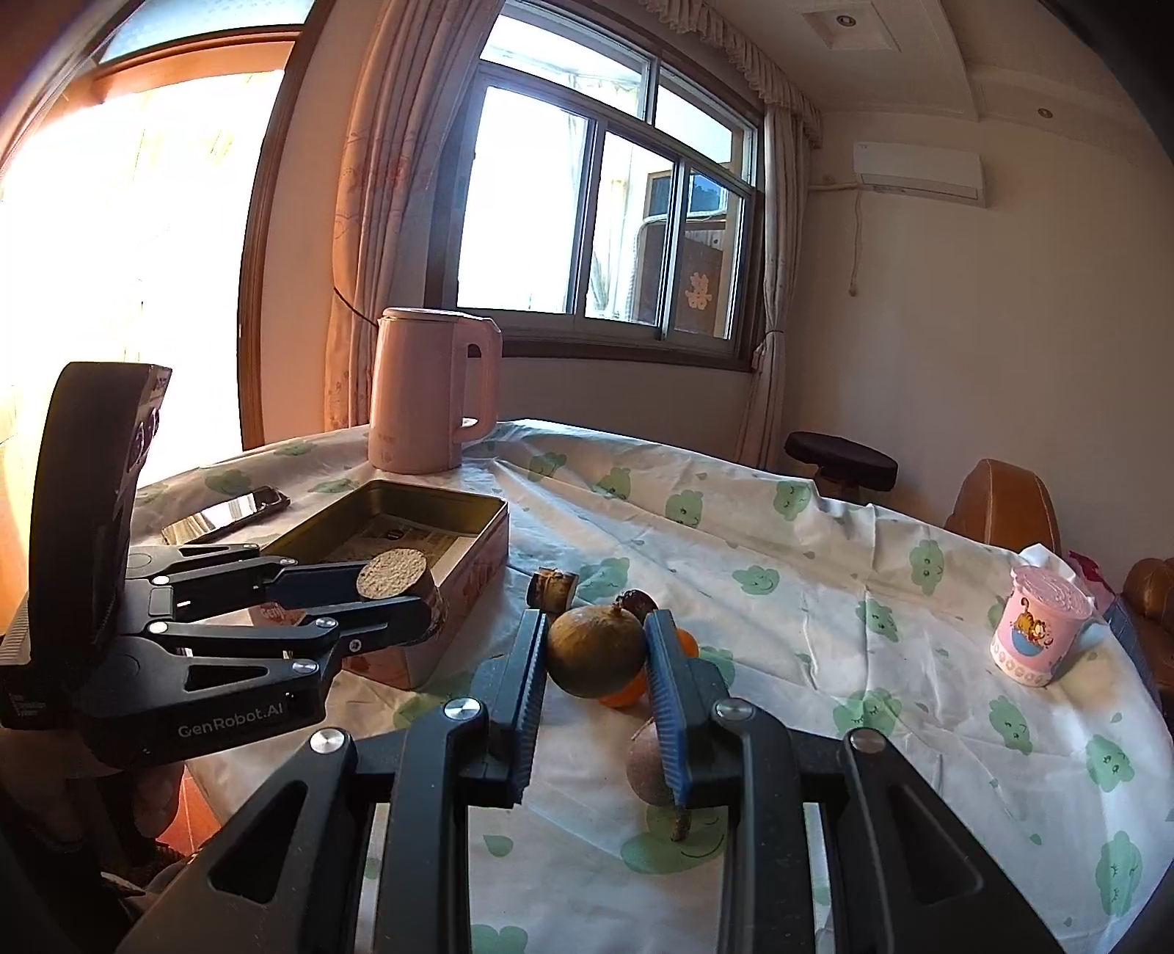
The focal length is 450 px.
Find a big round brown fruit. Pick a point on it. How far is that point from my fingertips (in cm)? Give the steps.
Where the fingertips would meet: pixel (595, 630), depth ≈ 12.9 cm
Big round brown fruit: pixel (596, 650), depth ≈ 10.0 cm
Ahead = object depth − fingertip depth = 10.0 − 12.9 = -2.9 cm
Right of the fingertips ≈ 0.0 cm
Down from the fingertips ≈ -0.3 cm
Distance = √(ahead² + right² + down²) = √((-2.9)² + 0.0² + (-0.3)²) = 2.9 cm
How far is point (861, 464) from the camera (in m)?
1.765
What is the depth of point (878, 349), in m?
2.004
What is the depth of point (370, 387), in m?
1.043
